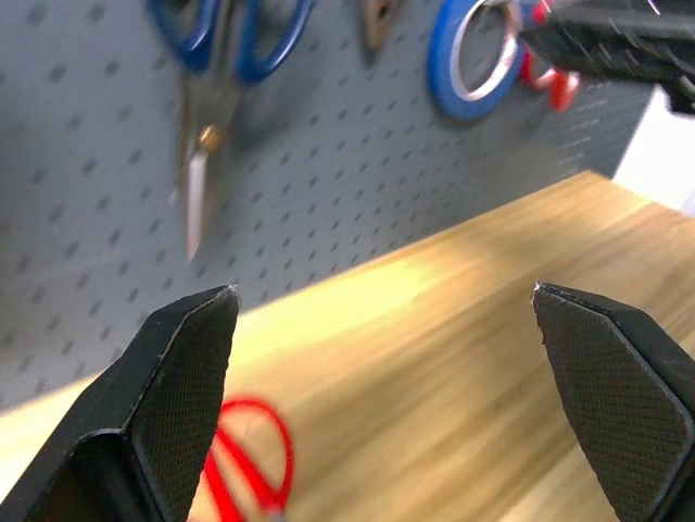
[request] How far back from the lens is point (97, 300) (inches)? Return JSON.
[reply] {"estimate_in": 12}
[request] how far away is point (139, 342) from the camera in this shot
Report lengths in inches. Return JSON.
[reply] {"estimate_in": 3}
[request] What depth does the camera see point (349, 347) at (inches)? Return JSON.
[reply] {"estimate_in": 14}
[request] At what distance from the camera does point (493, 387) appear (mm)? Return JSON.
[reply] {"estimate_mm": 333}
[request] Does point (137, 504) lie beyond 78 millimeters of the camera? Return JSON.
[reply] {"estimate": false}
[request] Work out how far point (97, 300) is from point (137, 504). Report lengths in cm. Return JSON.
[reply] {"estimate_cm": 27}
